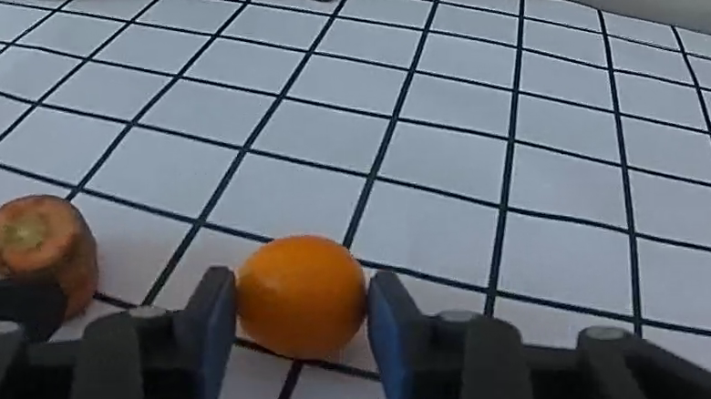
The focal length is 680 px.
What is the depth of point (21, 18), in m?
0.338
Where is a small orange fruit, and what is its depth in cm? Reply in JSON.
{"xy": [301, 291], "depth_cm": 13.8}
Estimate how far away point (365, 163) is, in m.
0.248
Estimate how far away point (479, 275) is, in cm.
20.2
